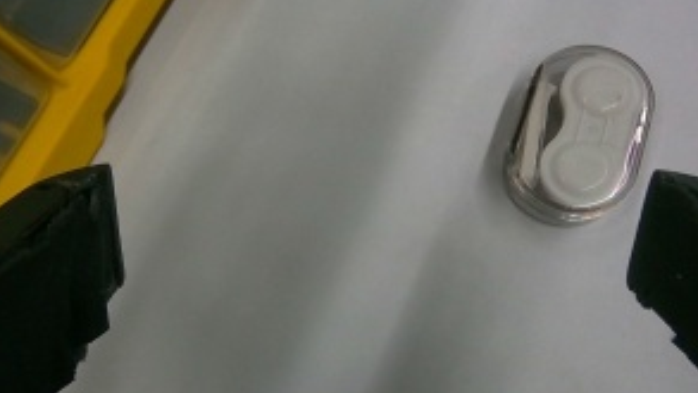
the case at (x=582, y=134) depth value	17 cm
gripper opening for the case at (x=582, y=134)	4 cm
the case at (x=582, y=134) end-to-end length	6 cm
